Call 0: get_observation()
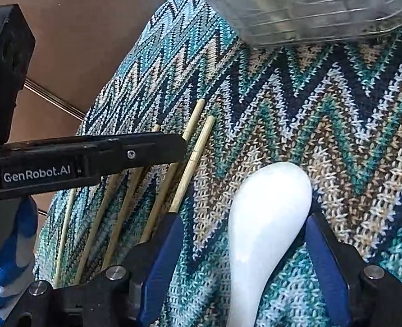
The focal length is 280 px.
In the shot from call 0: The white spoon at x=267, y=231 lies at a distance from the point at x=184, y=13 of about 12.2 in.
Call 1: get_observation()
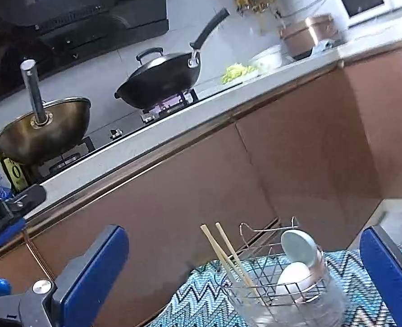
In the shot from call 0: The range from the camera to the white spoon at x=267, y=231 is 5.1 in.
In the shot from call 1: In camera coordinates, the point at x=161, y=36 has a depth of 48.4 in.
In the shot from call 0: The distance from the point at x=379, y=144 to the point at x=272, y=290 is 3.6 in.
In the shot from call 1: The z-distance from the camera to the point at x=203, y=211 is 26.0 in.
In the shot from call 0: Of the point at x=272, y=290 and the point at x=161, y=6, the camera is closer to the point at x=272, y=290.
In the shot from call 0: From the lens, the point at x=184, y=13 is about 13.0 in away.
